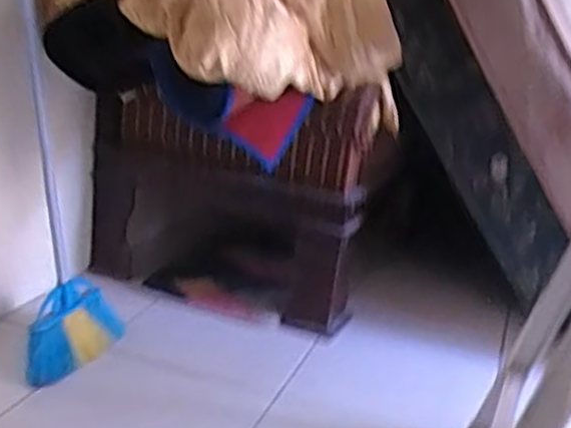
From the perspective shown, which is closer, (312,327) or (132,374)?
(132,374)

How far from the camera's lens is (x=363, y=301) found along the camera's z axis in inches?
76.54

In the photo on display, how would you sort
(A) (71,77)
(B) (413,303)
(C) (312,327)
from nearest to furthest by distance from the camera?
1. (A) (71,77)
2. (C) (312,327)
3. (B) (413,303)

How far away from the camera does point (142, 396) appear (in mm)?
1465

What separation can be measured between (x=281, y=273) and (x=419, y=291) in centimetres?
46.5

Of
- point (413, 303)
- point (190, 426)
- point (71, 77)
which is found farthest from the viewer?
point (413, 303)

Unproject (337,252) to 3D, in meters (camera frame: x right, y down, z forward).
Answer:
(0.111, 0.082, 1.678)

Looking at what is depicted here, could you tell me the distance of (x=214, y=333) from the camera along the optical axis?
172.8 cm

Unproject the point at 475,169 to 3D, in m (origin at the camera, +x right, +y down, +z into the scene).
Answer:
(0.465, -0.107, 1.918)

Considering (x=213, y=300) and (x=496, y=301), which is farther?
(x=496, y=301)

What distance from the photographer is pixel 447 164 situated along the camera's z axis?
2.016m

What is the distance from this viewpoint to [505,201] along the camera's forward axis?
1.900 meters

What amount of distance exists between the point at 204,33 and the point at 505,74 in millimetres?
715

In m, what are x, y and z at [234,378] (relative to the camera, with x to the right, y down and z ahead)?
(-0.101, 0.328, 1.555)

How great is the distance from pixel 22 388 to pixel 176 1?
0.741 m

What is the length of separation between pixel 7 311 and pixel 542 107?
121.5cm

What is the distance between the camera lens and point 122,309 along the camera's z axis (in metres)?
1.779

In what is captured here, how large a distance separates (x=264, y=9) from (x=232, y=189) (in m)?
0.509

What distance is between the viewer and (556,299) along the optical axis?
1237 mm

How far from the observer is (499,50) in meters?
1.677

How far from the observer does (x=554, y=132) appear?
5.620 feet

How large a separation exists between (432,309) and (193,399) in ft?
2.557

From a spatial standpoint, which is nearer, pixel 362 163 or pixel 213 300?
pixel 362 163
